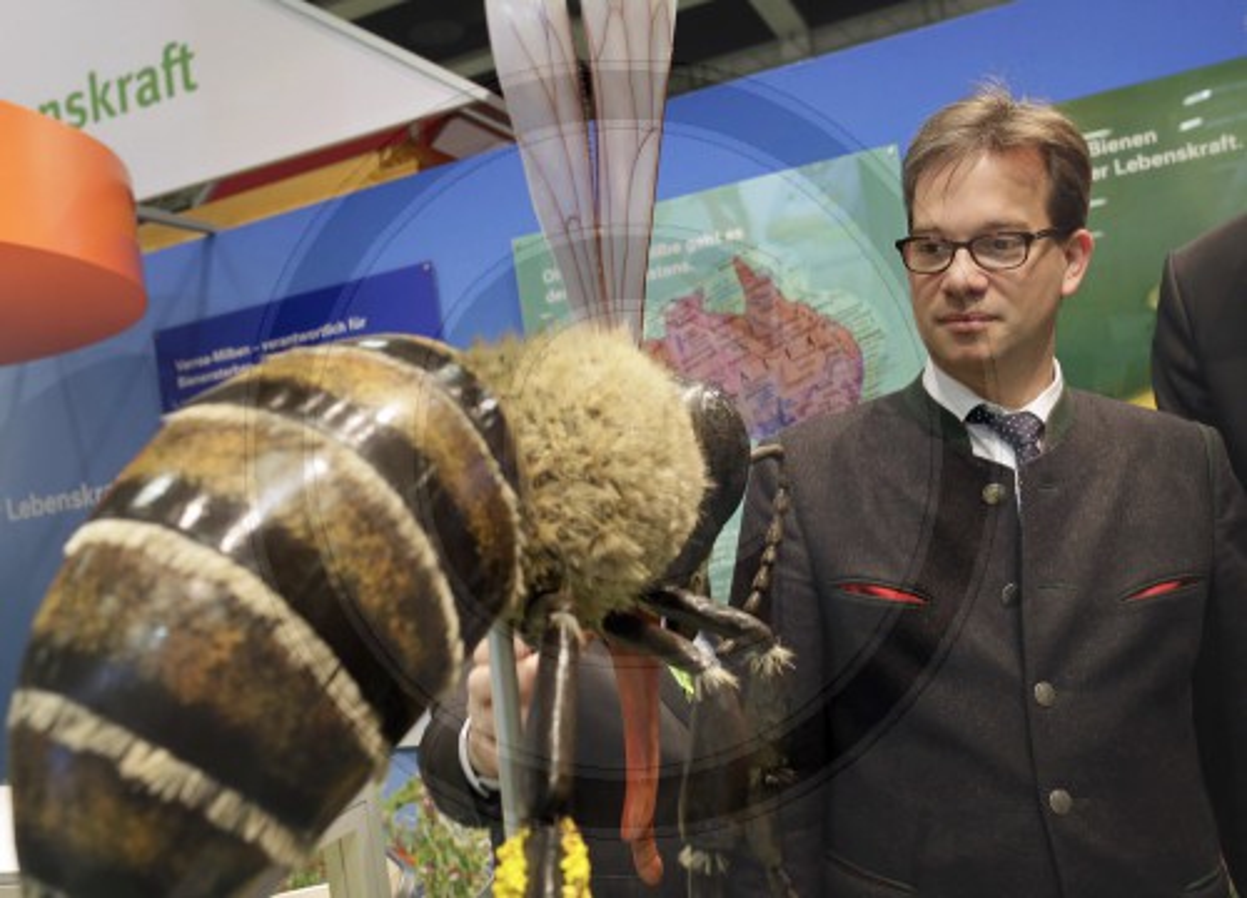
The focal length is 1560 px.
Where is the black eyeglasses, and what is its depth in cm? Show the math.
Location: (976, 245)
Edges: (901, 258), (1068, 233)
Size in the image = √((1068 - 901)² + (258 - 233)²) = 169 px
Real size ≈ 13.4 cm
Depth = focal length × real size / size in the image = 1560 × 13.4 / 169 = 123.7 cm
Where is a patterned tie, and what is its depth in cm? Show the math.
Location: (1011, 430)
Edges: (973, 407), (1038, 445)
Size in the image = √((1038 - 973)² + (445 - 407)²) = 75 px
Real size ≈ 6.3 cm
Depth = focal length × real size / size in the image = 1560 × 6.3 / 75 = 131.0 cm
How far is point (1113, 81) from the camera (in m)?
1.50
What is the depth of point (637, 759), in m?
1.05
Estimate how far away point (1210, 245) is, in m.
1.49
